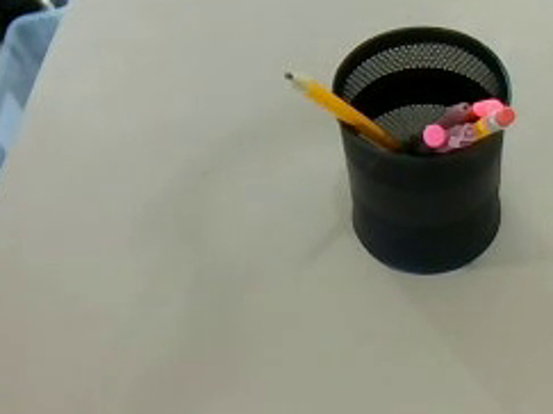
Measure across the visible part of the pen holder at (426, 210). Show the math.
Real span ≈ 12.5 cm
Edges: (421, 28), (421, 271)
Span in the image = 271 − 28 = 243 px
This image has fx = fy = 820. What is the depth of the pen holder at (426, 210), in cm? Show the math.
Distance from the camera = focal length × real span ÷ span in the image = 820 × 12.5 ÷ 243 = 42.2 cm
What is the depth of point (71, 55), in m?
0.570
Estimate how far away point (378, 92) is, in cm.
40.9
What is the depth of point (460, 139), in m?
0.330
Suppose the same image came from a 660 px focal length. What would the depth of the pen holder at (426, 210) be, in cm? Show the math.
Distance from the camera = focal length × real span ÷ span in the image = 660 × 12.5 ÷ 243 = 34.0 cm
